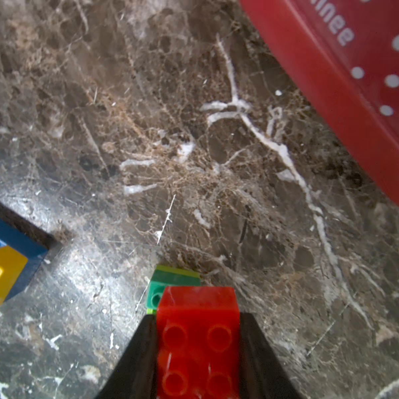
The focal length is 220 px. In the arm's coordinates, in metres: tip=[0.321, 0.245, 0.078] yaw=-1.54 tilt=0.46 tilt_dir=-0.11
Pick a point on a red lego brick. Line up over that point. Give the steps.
Red lego brick: at (198, 338)
Going straight down, the gripper lands at: (199, 325)
Offset right in the picture ≈ -0.001 m
Offset up in the picture ≈ 0.002 m
Picture right, in the arm's axes = (cos(yaw), sin(yaw)) = (cos(-1.54), sin(-1.54)) = (0.031, -1.000)
Picture up, in the arm's axes = (-sin(yaw), cos(yaw)) = (1.000, 0.031)
Move = offset right × picture right + offset up × picture up = -0.001 × (0.031, -1.000) + 0.002 × (1.000, 0.031) = (0.002, 0.001) m
Goal = tip + move = (0.321, 0.245) + (0.002, 0.001) = (0.323, 0.246) m
Length of the move = √(0.002² + 0.001²) = 0.002 m
Lined up before the move (within 0.02 m)? 0.002 < 0.02, so yes
